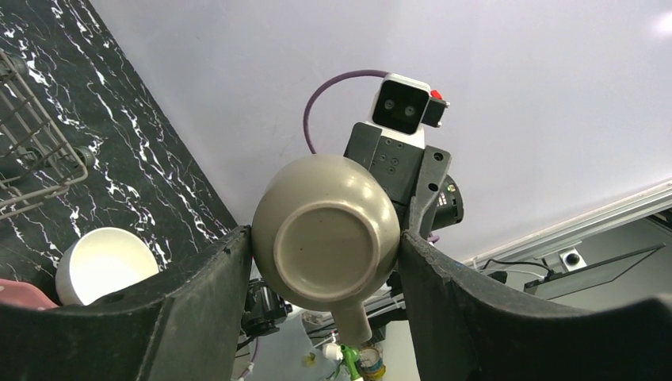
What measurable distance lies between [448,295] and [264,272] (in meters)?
0.073

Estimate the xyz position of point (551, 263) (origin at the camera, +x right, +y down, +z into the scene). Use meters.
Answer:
(0.483, 0.150, 0.737)

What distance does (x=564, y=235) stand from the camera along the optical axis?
709mm

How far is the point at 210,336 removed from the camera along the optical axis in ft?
0.310

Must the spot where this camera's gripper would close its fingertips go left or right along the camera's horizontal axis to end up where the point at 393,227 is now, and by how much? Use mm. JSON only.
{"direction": "right", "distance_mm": 27}

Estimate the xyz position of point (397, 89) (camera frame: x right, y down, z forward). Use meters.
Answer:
(0.056, -0.086, 0.283)

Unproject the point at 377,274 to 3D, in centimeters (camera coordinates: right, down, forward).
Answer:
(1.8, 3.1, 13.2)

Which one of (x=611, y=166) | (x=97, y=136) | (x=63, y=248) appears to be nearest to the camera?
(x=63, y=248)

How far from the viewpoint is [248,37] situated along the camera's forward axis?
2.322 feet

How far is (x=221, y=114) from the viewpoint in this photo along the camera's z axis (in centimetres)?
76.6

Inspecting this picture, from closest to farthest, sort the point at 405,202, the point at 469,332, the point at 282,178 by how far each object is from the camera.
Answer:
the point at 469,332 → the point at 282,178 → the point at 405,202

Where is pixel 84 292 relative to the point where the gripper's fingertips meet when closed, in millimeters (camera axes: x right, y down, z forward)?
(-270, 92, 226)

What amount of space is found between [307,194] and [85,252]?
0.392 m

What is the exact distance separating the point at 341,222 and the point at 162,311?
6.8 cm

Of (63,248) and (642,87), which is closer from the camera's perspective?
(63,248)

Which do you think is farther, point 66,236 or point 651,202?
point 651,202

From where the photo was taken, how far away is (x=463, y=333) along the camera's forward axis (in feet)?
0.249

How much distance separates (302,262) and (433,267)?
49 millimetres

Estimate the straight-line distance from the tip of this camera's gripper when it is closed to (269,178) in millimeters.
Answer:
670

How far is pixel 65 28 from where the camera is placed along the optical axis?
0.601 metres

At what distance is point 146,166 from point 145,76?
0.243 meters

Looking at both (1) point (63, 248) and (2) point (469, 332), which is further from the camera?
(1) point (63, 248)

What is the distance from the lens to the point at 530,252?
736 mm

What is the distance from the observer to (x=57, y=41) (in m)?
0.571

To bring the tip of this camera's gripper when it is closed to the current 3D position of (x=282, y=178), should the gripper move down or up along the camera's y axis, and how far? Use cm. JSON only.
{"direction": "up", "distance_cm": 2.3}

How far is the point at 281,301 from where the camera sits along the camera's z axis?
1.839 ft

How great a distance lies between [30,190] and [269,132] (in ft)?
1.437
